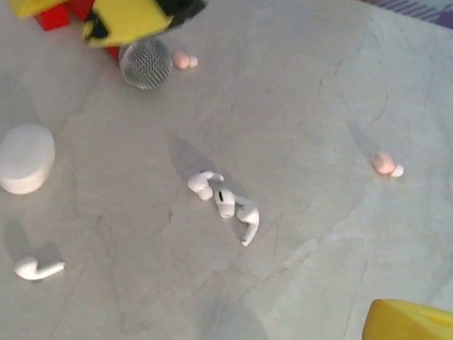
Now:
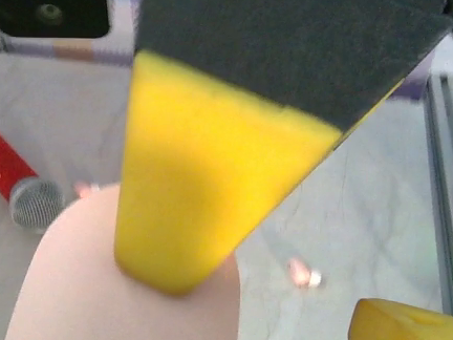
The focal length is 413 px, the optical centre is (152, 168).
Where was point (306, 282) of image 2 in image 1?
[388, 173]
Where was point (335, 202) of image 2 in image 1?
[417, 115]
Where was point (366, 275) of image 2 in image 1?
[441, 178]
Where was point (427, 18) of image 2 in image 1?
moved
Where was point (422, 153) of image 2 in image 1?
out of view
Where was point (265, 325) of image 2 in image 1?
[350, 200]
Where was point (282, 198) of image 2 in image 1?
moved
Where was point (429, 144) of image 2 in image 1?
out of view
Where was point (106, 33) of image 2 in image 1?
moved
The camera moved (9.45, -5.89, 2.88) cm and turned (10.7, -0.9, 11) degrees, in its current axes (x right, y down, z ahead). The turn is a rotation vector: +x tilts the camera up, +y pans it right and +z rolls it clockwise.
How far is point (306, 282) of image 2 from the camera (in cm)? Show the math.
Match in image 1: (388, 173)
Lens distortion: small
Without the rotation = (388, 173) rotated by (-10.7, 0.9, -11) degrees = (403, 204)
Parallax in x = 403 - 306 = 97 px
Pixels from centre = 403 - 152 = 251 px
Depth = (focal length * move right - pixels from centre * move ahead) / parallax = (413 * 9.45 - 251 * 2.88) / 97 = (3902.85 - 722.88) / 97 = 3179.97 / 97 = 32.8 cm
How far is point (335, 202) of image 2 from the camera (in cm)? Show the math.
Match in image 1: (417, 115)
Lens distortion: small
Without the rotation = (417, 115) rotated by (-10.7, 0.9, -11) degrees = (414, 142)
Parallax in x = 414 - 335 = 79 px
Pixels from centre = 414 - 152 = 262 px
Depth = (focal length * move right - pixels from centre * move ahead) / parallax = (413 * 9.45 - 262 * 2.88) / 79 = (3902.85 - 754.56) / 79 = 3148.29 / 79 = 39.9 cm
